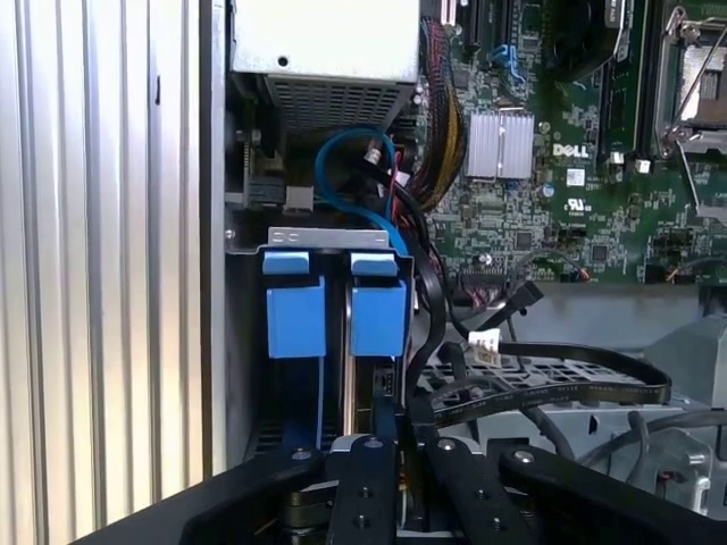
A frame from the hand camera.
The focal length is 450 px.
Q1. What is the distance between the camera and the point at column 486, row 157?
A1. 11.6 in

Q2. Range to the point seen at column 379, row 320?
A2. 6.6 in

Q3. Give me the range from the camera to the point at column 258, row 446.
A3. 9.4 in

Q4. For this image, determine the depth of the point at column 499, row 204.
A4. 12.1 in

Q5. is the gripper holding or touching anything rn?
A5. The gripper is at the drive bay below the blue tabs, but I can't tell from this view whether it's gripping or touching anything.

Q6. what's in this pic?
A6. A black gripper reaches into an open Dell computer case with a green motherboard, a metal power supply, bundled cables and a drive bay with blue tabs, next to a ridged light-coloured panel on the left.

